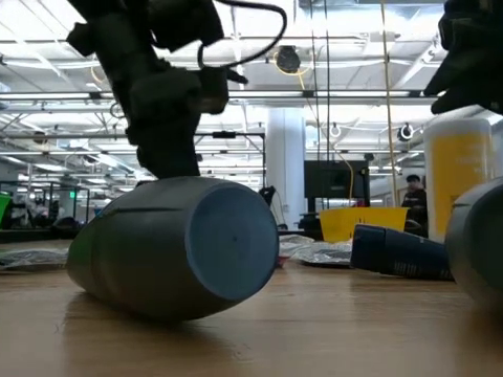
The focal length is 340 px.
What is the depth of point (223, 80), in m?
0.360
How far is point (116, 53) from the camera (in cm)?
33.3
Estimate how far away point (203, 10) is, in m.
0.340
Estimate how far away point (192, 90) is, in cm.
27.5
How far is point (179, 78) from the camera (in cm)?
27.2
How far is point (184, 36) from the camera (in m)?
0.352
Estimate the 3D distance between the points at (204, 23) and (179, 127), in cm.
11.9
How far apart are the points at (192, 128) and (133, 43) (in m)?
0.108
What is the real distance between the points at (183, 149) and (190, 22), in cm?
13.1
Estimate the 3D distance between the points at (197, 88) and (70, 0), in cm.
19.4
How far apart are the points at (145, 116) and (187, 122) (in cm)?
4.8
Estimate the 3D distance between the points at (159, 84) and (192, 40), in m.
0.122
